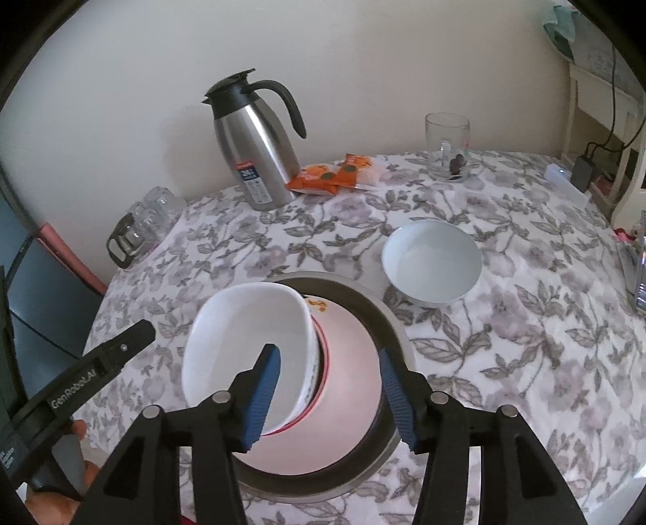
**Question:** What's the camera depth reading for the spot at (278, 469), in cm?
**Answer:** 16.4

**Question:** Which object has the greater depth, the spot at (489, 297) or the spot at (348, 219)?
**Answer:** spot at (348, 219)

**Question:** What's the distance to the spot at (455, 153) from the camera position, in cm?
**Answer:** 33.6

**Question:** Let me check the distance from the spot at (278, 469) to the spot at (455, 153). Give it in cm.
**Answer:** 48.9

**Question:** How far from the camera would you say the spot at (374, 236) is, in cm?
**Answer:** 36.1

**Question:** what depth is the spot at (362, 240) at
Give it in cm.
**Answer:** 36.0

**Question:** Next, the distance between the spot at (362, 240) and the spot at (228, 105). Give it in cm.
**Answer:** 32.3

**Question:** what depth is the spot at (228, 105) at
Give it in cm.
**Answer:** 30.8

